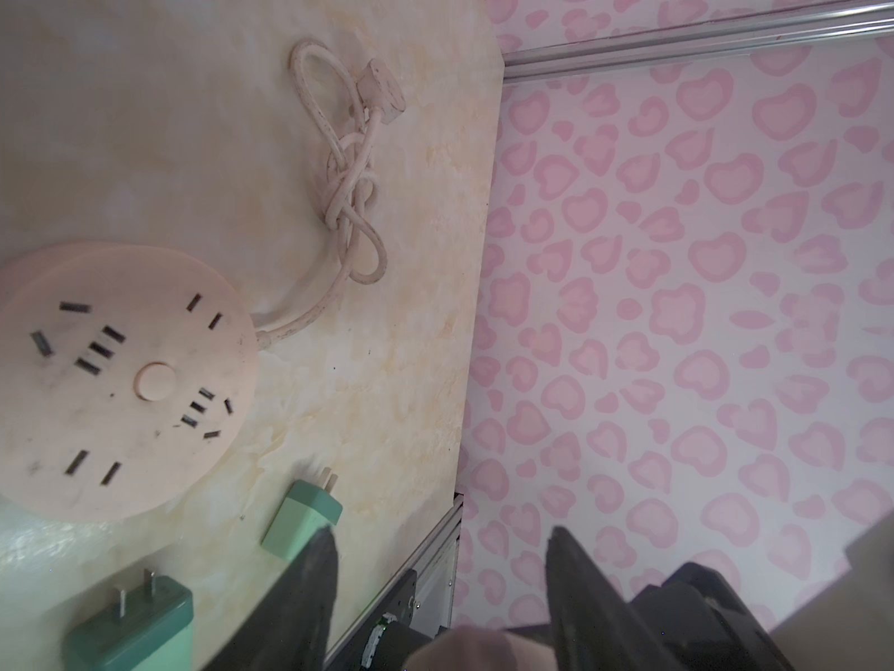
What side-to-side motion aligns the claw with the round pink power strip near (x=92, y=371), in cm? Left: 12.0 centimetres.
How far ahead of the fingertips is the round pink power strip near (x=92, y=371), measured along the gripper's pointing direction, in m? Approximately 0.048 metres.
